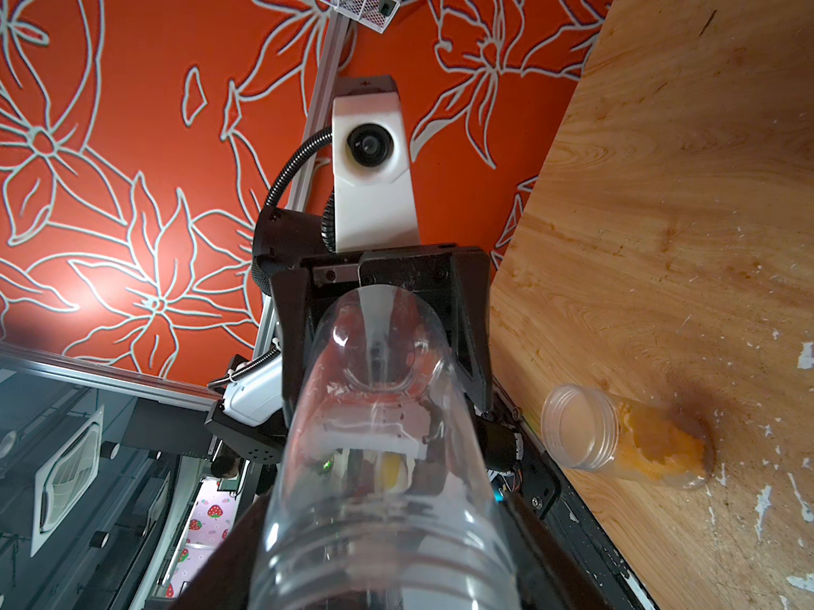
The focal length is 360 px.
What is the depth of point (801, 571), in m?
0.24
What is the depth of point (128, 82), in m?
0.58
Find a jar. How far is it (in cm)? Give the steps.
Position in the image: (620, 438)
Edge pixels: (541, 421), (713, 451)
Size in pixels = √((713 − 541)² + (451 − 421)²) = 175 px
Actual size ≈ 14.6 cm
Depth = focal length × actual size / size in pixels = 360 × 14.6 / 175 = 30.0 cm
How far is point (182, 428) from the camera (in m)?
0.88
